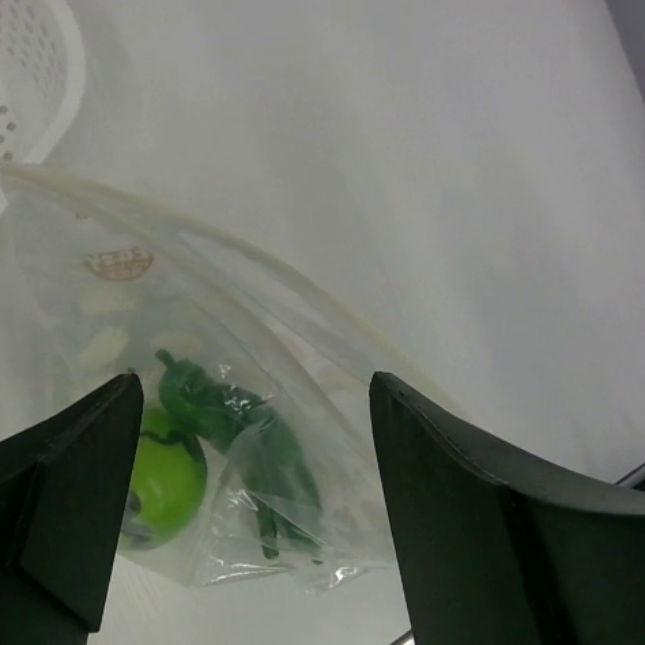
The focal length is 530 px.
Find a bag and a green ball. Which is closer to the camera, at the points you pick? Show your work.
Bag: at (221, 319), depth ≈ 38.1 cm
Green ball: at (169, 474), depth ≈ 28.6 cm
Compare the depths: 28.6 < 38.1
Answer: green ball
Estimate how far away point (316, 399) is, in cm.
39.1
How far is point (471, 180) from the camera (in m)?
0.471
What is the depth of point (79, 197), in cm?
36.2
